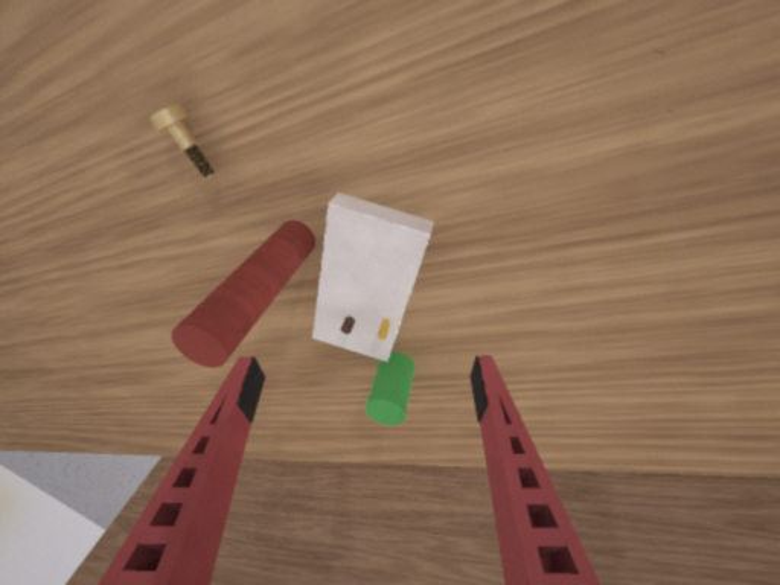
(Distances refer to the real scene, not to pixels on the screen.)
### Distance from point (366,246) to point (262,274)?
5 cm

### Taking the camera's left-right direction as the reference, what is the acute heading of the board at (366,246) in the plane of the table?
77 deg

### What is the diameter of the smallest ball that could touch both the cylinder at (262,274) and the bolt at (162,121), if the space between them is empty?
4 cm

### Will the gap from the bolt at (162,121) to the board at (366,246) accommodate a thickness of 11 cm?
No

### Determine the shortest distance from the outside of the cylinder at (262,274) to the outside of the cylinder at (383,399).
8 cm

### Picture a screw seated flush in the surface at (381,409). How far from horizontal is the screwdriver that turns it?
90 deg

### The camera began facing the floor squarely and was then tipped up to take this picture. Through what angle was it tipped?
38 deg

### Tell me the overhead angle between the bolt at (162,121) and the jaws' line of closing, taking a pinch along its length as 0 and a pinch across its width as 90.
66 deg

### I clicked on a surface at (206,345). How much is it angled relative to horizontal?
0 deg

